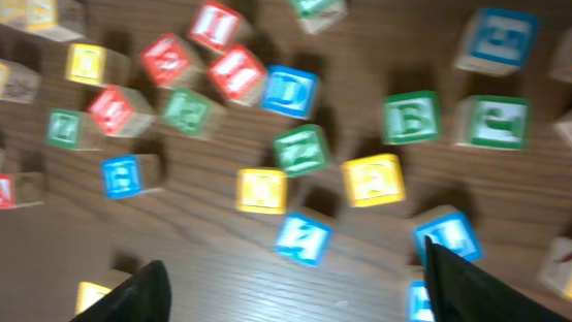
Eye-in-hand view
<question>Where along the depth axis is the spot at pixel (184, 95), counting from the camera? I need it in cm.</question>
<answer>About 24.2 centimetres.</answer>
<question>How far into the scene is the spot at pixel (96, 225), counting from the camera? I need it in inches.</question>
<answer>About 11.8 inches.</answer>
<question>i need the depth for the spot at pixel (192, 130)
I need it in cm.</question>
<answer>About 24.1 centimetres.</answer>
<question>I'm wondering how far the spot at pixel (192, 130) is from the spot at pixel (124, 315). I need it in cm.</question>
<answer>About 18.0 centimetres.</answer>
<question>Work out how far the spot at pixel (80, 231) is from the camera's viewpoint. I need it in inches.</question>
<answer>About 12.0 inches.</answer>
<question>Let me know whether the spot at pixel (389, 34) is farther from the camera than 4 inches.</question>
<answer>Yes.</answer>
